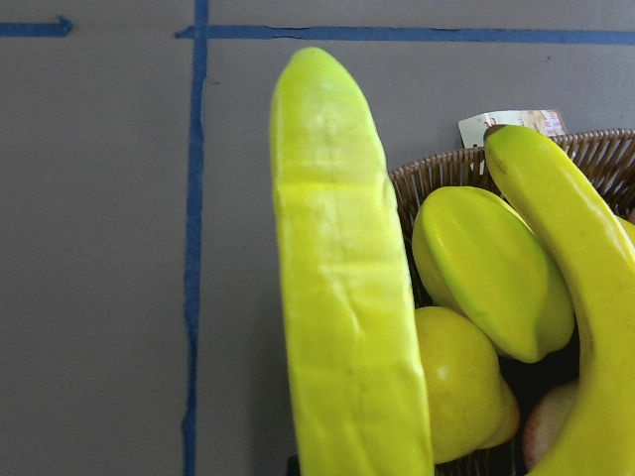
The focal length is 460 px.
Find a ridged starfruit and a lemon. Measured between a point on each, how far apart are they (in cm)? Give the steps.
Ridged starfruit: at (491, 269), depth ≈ 22.3 cm
Lemon: at (461, 381), depth ≈ 20.8 cm
Gap across the image ≈ 5.3 cm
Depth gap = 22.3 - 20.8 = 1.5 cm
Total distance = √(gap across the image² + depth gap²) = √(5.3² + 1.5²) = 5.5 cm
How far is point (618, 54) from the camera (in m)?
0.327
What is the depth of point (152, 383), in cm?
28.2
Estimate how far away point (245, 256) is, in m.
0.295
